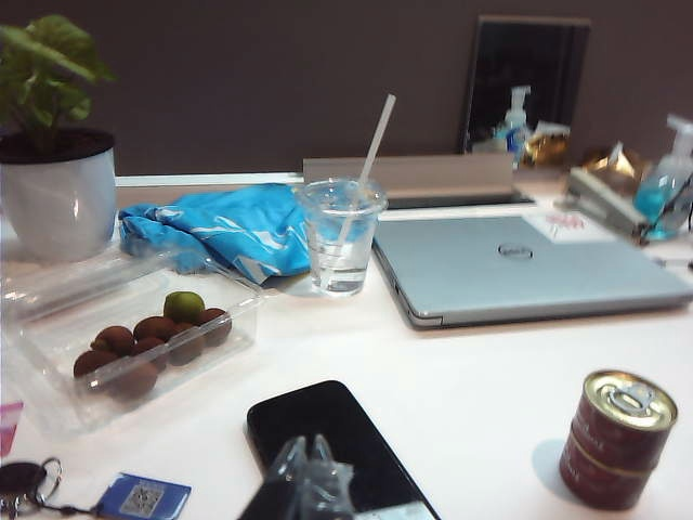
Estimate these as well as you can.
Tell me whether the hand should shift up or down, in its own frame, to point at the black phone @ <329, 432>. Move down.
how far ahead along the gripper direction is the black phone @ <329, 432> 18 cm more.
